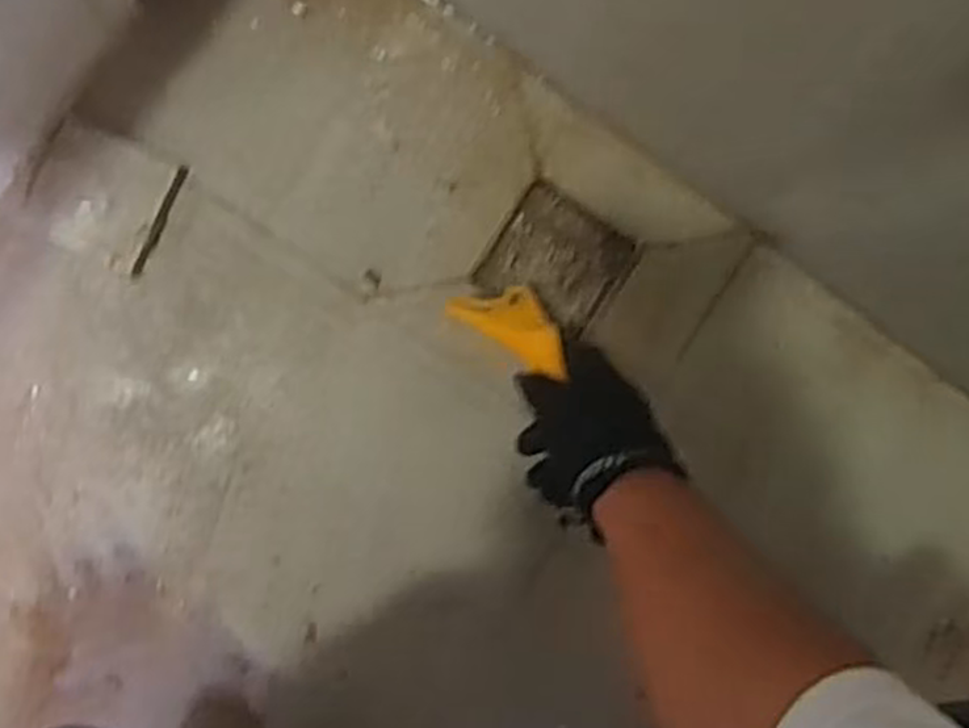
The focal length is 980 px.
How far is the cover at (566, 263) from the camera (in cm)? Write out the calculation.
Edges: (508, 218), (617, 290)
Real span ≈ 10.0 cm
Span in the image = √((617 − 508)² + (290 − 218)²) = 131 px
Distance from the camera = focal length × real span / span in the image = 980 × 10.0 / 131 = 74.8 cm
